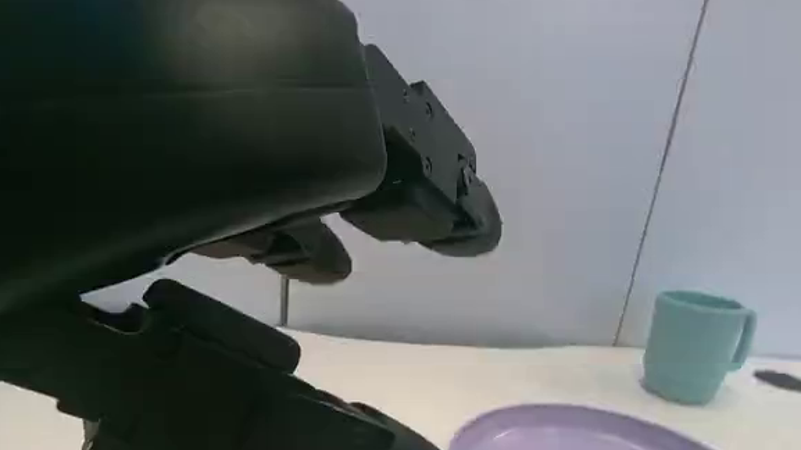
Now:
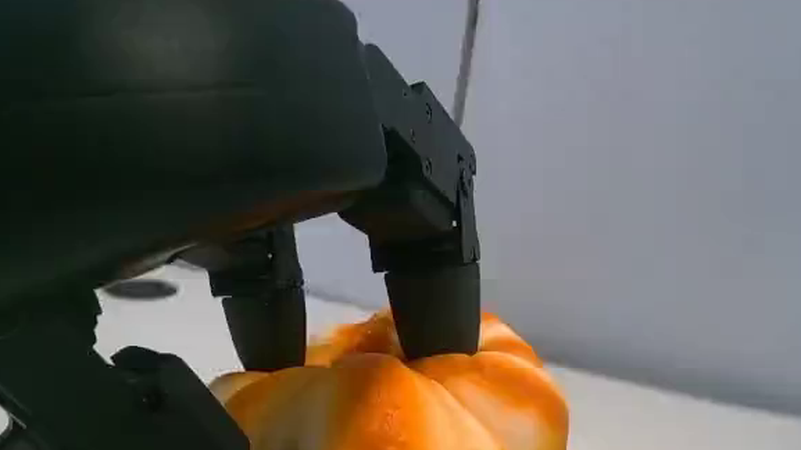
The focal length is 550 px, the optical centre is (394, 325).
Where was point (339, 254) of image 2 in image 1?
[211, 282]
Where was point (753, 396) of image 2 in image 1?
[521, 339]
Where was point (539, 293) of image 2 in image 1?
[374, 292]
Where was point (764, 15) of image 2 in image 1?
[487, 100]
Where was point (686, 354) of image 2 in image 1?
[477, 319]
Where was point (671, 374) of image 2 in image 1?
[470, 333]
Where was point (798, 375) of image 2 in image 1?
[544, 321]
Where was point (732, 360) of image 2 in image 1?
[505, 318]
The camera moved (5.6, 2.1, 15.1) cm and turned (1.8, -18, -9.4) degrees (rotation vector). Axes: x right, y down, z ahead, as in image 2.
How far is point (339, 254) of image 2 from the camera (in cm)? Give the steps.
Match in image 1: (211, 282)
Lens distortion: small
Corrected for the turn = (211, 282) rotated by (-1.8, 18, 9.4) degrees = (397, 287)
Disparity in x = 397 - 339 = 58 px
Pixels from centre = 397 - 394 = 3 px
Depth = (focal length * move right - pixels from centre * move ahead) / disparity = (550 * 5.6 - 3 * 15.1) / 58 = (3080 - 45.3) / 58 = 3034.7 / 58 = 52.3 cm
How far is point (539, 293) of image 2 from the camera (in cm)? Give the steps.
Match in image 1: (374, 292)
Lens distortion: small
Corrected for the turn = (374, 292) rotated by (-1.8, 18, 9.4) degrees = (555, 320)
Disparity in y = 320 - 293 = 27 px
Pixels from centre = 320 - 325 = -5 px
Depth = (focal length * move down - pixels from centre * move ahead) / disparity = (550 * 2.1 - (-5) * 15.1) / 27 = (1155 - (-75.5)) / 27 = 1230.5 / 27 = 45.6 cm
